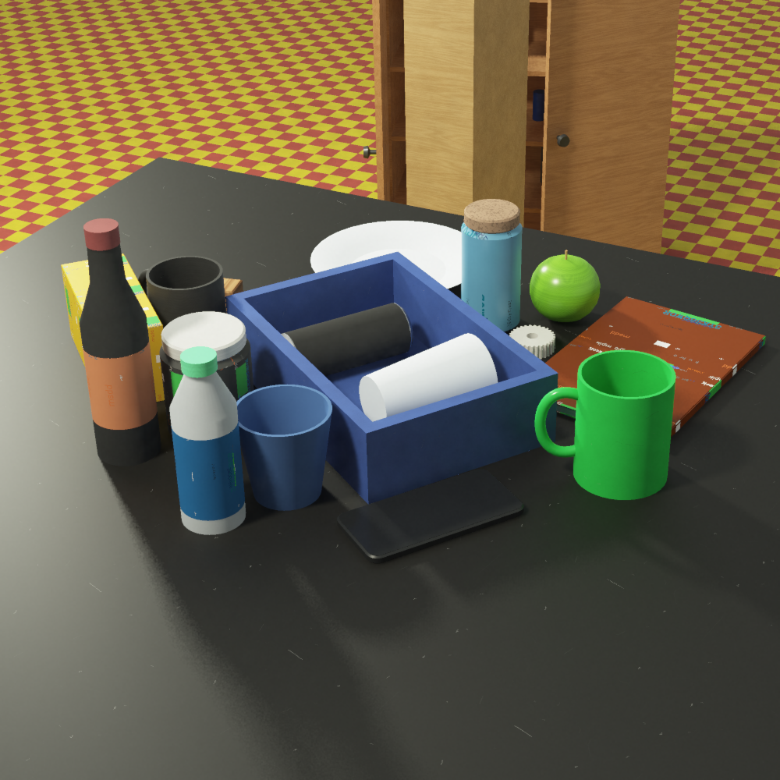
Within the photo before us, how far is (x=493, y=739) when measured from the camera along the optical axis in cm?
111.8

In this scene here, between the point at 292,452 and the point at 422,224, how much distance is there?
0.58m

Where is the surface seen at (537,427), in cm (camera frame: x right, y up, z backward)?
(13.2, -3.4, -137.8)

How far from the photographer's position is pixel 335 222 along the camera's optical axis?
74.34 inches

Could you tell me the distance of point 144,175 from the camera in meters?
2.03

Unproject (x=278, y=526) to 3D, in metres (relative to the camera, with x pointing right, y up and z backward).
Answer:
(-0.098, -0.119, -1.349)

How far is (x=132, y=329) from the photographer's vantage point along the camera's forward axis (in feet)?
4.50

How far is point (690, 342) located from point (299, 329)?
1.325ft

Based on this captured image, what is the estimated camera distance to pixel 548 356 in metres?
1.59

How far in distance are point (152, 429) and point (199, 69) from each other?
12.324 feet

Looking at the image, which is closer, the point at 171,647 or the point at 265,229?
the point at 171,647

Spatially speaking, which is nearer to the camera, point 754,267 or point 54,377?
point 54,377

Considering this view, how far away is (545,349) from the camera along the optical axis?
1587 millimetres

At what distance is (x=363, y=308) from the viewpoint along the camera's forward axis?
64.49 inches

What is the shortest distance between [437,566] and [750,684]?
27.7cm

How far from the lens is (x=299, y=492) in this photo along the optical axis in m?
1.36

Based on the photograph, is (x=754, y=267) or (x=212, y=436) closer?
(x=212, y=436)

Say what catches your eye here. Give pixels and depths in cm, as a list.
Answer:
- mug [618,426]: 133.4 cm
- cup [285,458]: 132.9 cm
